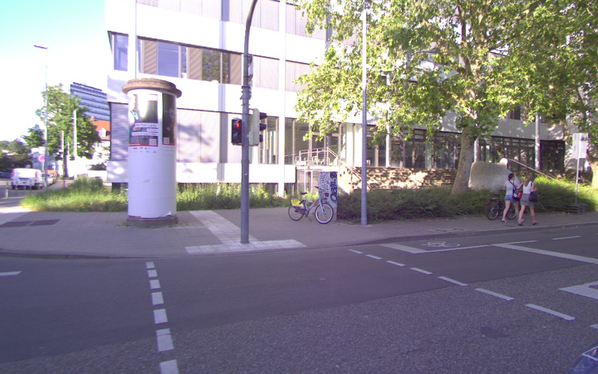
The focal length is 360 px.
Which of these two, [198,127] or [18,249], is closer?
[18,249]

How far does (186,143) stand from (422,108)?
13.6 m

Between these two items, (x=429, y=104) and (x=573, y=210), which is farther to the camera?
(x=573, y=210)

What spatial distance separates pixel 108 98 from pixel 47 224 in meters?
11.0

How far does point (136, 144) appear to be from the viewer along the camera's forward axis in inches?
407

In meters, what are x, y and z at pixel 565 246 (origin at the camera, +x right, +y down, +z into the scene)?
(6.14, 1.33, 8.18)

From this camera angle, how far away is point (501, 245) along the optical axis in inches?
335

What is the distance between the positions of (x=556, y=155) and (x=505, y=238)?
41.4m

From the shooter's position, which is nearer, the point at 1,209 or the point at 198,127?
the point at 1,209

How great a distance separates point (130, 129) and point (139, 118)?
0.42 m

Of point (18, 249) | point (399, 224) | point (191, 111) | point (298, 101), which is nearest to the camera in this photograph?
point (18, 249)

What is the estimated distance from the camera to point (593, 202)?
53.7 ft

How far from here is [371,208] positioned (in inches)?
461

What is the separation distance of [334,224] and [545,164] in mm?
35076

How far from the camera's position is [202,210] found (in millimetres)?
14205

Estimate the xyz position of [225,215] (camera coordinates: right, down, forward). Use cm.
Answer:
(-260, 97, 1277)

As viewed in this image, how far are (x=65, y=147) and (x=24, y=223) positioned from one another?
76.2 m

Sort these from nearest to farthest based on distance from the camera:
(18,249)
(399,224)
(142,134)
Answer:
(18,249) < (142,134) < (399,224)

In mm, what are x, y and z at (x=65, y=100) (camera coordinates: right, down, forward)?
(-46768, -16660, 72471)

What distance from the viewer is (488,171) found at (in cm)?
1564

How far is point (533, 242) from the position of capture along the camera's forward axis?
29.3ft

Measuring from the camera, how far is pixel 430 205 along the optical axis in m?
12.3

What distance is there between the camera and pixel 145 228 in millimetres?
10000
